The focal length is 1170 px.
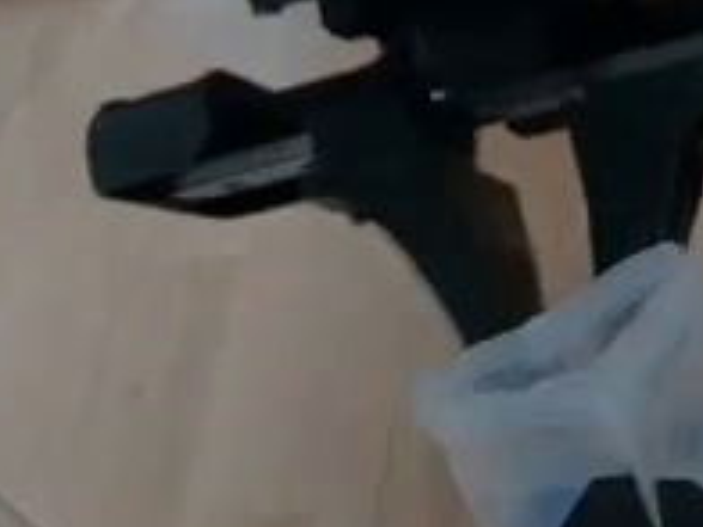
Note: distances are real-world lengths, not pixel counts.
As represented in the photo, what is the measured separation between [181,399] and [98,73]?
186 mm

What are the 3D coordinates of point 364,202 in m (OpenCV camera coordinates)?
(0.003, -0.012, 0.232)

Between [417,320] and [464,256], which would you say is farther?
[417,320]

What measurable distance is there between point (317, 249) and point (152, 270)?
6.3 centimetres

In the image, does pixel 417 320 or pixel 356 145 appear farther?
pixel 417 320

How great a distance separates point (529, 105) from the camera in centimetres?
22.6

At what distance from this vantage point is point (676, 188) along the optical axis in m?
0.212

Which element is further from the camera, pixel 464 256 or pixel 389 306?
pixel 389 306

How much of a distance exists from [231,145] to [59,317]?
0.195 metres

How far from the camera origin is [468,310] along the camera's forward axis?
0.232 meters

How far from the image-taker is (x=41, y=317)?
0.425 m

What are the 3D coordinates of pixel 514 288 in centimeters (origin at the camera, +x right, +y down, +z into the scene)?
(3.5, 0.5, 24.3)

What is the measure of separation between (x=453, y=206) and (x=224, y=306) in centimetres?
17.3

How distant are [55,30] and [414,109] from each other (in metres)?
0.345

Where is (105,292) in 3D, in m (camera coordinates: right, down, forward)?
(-0.083, 0.011, 0.419)

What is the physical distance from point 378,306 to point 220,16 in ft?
0.607

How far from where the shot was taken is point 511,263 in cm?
24.7

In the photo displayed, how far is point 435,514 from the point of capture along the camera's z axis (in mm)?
307

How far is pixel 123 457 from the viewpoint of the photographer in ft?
1.209

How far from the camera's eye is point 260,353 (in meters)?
0.370

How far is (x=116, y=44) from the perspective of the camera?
51.3 cm
